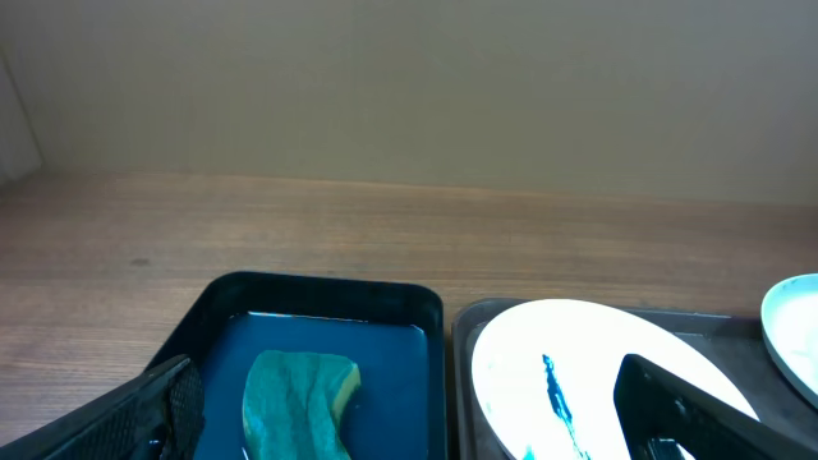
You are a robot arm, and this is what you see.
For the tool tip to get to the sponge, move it 6.7cm to the left, 12.9cm down and 11.9cm forward.
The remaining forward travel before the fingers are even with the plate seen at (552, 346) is 19.2cm.
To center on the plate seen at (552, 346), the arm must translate right.
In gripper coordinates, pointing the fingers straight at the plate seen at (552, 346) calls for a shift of 11.7cm to the right and 16.2cm down.
